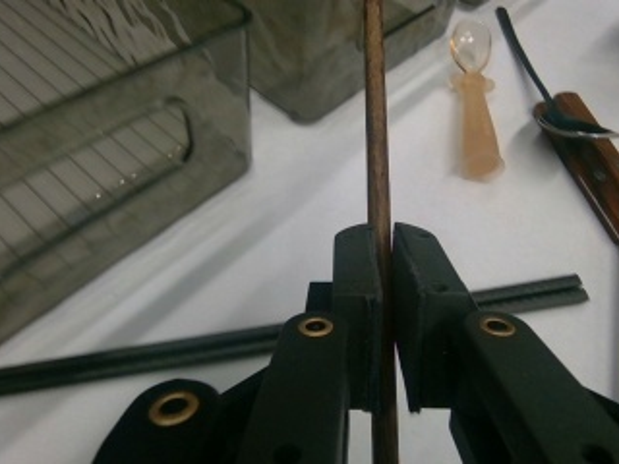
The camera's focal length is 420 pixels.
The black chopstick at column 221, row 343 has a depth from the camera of 6.3 inches.
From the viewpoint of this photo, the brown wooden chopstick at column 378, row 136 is 4.2 inches away.
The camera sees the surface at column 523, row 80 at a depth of 10.6 inches.
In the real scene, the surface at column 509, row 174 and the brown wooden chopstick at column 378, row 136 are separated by 5.8 inches, point to point.
